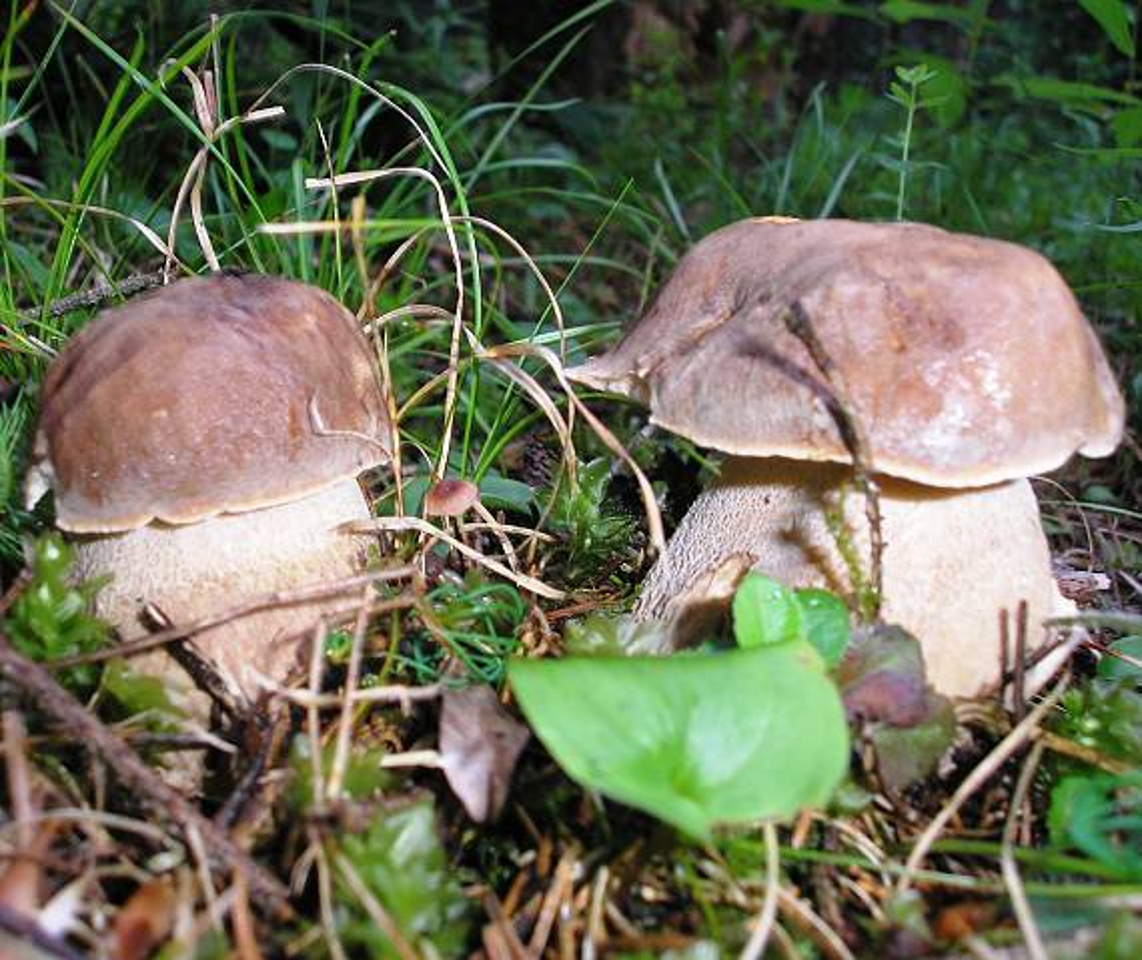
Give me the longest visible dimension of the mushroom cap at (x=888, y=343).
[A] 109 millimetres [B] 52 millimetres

A

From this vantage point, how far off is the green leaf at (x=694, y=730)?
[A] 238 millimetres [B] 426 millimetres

A

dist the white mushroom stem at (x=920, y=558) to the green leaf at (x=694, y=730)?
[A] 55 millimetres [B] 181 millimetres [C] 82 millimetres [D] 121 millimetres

C

